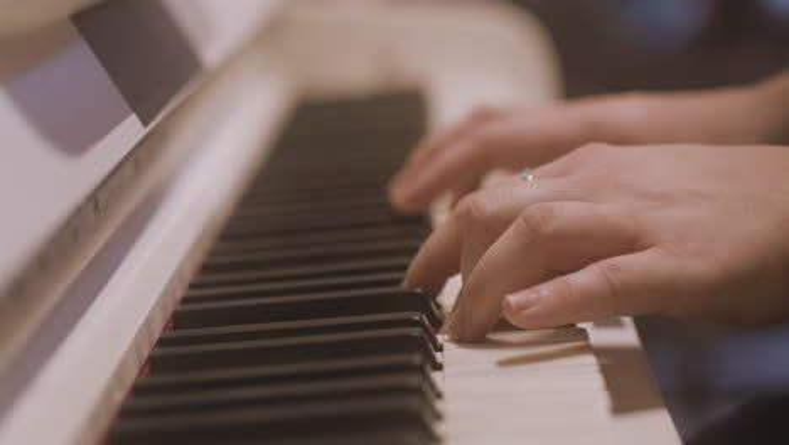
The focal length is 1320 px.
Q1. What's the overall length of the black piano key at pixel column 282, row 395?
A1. 0.090 m.

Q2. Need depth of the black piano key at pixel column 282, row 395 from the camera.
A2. 0.379 m.

